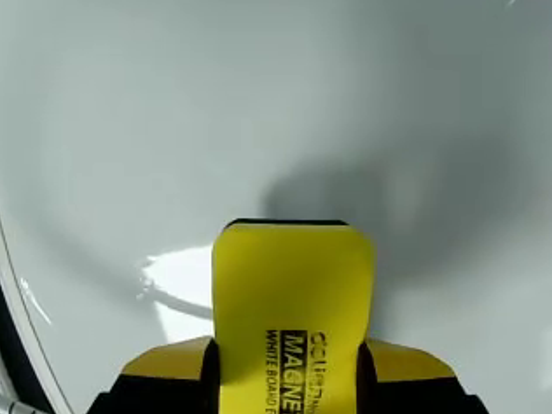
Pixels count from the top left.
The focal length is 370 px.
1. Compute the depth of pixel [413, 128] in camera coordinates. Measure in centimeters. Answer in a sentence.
In camera coordinates, pixel [413, 128] has a depth of 14.9 centimetres.
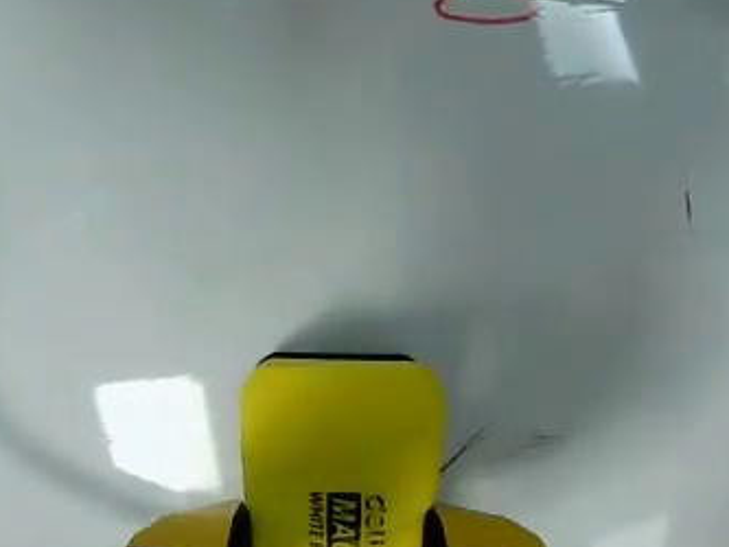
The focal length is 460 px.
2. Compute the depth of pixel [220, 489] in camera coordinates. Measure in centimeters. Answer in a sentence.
In camera coordinates, pixel [220, 489] has a depth of 13.5 centimetres.
